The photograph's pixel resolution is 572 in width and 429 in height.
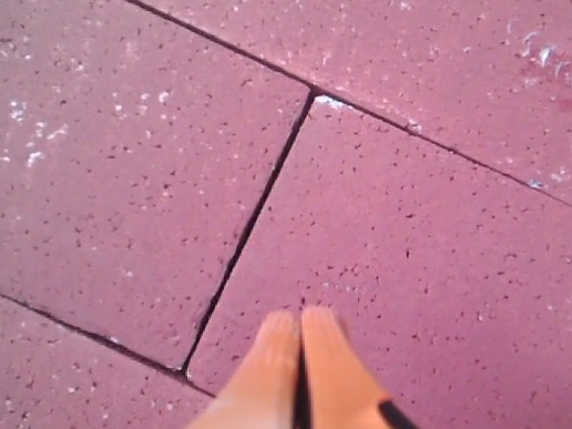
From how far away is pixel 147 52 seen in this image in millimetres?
211

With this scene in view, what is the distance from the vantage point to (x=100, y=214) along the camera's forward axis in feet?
0.682

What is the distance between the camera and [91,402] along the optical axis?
0.667 ft

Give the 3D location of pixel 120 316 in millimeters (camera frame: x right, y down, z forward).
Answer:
(-61, 37, 205)

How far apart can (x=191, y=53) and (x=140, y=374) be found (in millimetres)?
121

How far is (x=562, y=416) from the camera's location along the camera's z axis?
0.195m

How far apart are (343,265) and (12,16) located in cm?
15.8

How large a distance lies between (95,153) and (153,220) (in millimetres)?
33

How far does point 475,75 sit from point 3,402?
0.211 meters

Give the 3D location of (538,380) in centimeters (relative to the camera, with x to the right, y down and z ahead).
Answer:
(9.1, 6.0, 19.6)

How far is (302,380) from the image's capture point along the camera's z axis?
9.7 cm

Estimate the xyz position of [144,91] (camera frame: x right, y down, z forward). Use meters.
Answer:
(-0.054, -0.047, 0.210)

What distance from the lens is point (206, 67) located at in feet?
0.687

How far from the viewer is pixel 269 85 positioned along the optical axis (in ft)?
0.681

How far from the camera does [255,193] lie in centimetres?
20.5

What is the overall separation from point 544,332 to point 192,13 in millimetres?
177

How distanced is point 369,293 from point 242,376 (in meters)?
0.119

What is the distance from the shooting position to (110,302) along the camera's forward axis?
0.206 metres
